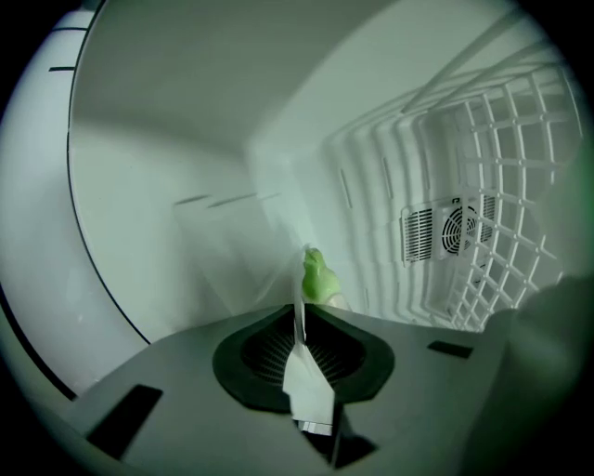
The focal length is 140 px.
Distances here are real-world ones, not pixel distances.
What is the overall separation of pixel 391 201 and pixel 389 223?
0.109ft

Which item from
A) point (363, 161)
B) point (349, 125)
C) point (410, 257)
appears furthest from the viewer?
point (410, 257)

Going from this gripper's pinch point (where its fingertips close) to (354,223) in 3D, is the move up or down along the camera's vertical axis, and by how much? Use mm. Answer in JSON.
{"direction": "up", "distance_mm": 72}

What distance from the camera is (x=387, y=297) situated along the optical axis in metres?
0.238

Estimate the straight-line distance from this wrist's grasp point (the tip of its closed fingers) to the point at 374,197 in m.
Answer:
0.160

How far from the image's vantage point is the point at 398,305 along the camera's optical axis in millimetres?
238

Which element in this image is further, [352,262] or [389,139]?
[352,262]

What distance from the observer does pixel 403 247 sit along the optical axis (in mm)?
194

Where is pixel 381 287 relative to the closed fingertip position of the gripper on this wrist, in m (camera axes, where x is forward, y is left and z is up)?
(0.123, -0.147, -0.044)

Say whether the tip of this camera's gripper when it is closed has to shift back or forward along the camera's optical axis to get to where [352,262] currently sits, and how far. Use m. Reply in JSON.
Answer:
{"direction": "forward", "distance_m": 0.118}

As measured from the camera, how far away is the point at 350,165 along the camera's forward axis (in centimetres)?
17.0

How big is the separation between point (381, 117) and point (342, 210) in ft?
0.431

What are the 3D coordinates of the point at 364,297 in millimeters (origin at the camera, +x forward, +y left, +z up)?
(252, -129, -124)

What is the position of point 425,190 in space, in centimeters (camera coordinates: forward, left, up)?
(15.1, -17.6, 6.4)

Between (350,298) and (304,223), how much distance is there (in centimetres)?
18.0

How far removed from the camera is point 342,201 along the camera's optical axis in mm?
193

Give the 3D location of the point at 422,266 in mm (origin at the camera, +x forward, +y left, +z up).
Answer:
(194, -213, -53)

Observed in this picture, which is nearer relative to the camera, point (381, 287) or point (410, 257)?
point (410, 257)

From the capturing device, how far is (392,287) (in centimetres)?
22.7

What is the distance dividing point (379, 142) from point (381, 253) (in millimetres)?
164

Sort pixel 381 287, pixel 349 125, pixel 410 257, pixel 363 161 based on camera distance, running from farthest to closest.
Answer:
pixel 381 287, pixel 410 257, pixel 363 161, pixel 349 125

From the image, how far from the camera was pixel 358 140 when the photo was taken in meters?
0.152

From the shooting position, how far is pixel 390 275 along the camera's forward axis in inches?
8.62

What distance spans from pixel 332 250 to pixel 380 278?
4.09 inches

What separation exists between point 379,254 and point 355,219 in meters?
0.073

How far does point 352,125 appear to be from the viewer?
0.136 m

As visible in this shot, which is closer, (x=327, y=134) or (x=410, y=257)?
(x=327, y=134)
